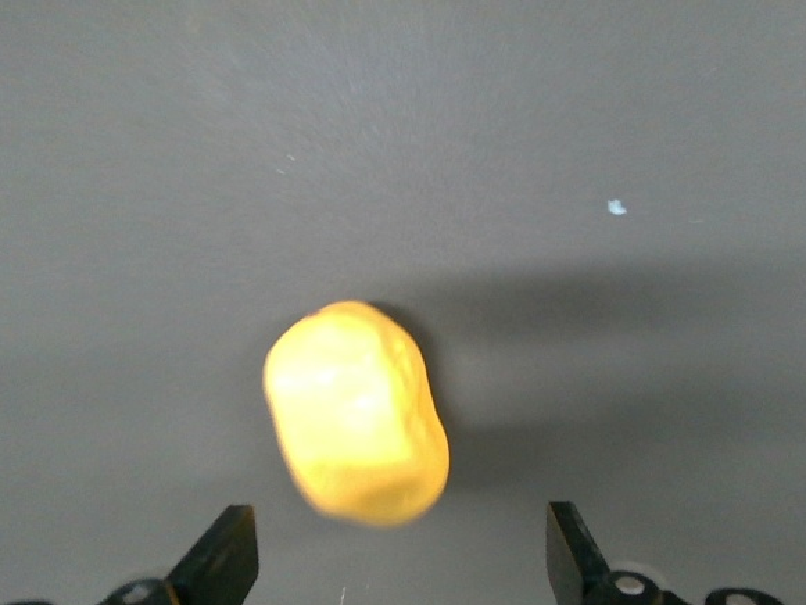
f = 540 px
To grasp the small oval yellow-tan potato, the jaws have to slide left.
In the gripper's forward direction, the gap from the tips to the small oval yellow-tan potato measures 1.1 inches.
